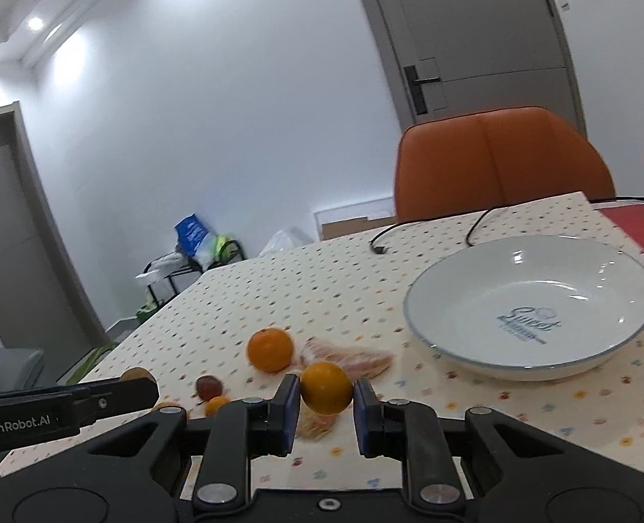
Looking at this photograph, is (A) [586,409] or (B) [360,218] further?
(B) [360,218]

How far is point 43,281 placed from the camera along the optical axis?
86.91 inches

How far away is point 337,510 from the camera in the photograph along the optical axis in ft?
0.17

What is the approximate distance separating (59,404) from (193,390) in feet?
0.75

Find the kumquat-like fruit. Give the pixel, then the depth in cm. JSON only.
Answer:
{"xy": [327, 387], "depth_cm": 12.3}

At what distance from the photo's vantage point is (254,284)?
57.4 centimetres

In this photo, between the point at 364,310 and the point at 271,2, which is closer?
the point at 364,310

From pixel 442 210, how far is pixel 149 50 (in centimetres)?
202.3

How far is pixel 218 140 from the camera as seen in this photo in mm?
1932

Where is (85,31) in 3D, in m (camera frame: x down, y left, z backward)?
(-1.587, 1.578, -1.834)

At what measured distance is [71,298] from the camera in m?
2.38

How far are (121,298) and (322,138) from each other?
193.5cm

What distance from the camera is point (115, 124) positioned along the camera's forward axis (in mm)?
2052

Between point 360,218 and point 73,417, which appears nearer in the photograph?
point 73,417

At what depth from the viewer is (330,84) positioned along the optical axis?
5.516 ft

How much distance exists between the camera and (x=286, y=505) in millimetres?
52

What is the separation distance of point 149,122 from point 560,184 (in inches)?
83.44

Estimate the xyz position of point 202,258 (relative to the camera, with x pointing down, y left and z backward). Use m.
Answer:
(-0.024, 0.638, -1.976)
